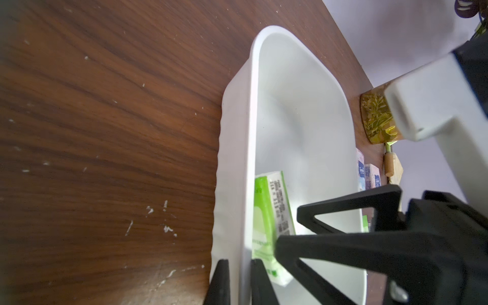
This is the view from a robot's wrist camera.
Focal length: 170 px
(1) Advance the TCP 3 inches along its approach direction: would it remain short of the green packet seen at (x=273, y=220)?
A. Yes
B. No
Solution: B
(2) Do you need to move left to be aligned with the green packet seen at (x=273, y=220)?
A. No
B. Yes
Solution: A
